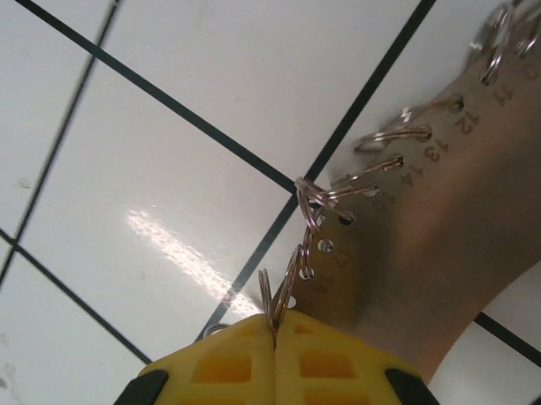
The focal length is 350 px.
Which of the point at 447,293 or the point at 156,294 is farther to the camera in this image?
the point at 156,294

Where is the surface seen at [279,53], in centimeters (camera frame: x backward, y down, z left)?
(-11.8, -5.0, -0.3)

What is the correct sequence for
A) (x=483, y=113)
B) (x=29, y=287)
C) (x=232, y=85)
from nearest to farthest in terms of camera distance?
(x=483, y=113) → (x=232, y=85) → (x=29, y=287)

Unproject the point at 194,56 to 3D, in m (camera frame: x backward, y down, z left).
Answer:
(-0.127, -0.053, 0.028)

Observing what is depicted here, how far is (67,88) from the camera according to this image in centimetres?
14.5

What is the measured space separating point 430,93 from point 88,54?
12.9 cm

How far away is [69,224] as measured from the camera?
0.504ft

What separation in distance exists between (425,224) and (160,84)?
0.107 metres

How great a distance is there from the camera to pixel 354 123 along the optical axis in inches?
4.49

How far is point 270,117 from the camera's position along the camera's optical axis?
12.2 cm

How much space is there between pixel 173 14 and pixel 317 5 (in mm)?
53

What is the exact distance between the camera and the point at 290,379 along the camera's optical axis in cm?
6.0

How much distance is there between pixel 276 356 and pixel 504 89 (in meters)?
0.096

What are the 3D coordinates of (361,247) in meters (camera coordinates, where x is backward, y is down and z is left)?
(-0.117, 0.015, -0.030)

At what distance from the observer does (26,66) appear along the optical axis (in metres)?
0.149

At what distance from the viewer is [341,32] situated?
11.2 cm

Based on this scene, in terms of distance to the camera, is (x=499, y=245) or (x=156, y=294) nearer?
(x=499, y=245)

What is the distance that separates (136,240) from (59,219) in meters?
0.041

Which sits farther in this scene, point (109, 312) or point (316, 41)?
point (109, 312)

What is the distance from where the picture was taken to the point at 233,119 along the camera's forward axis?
0.126 metres

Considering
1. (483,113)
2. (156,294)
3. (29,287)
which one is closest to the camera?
(483,113)

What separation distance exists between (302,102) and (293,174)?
0.080 ft

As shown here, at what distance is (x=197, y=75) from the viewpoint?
0.418 feet
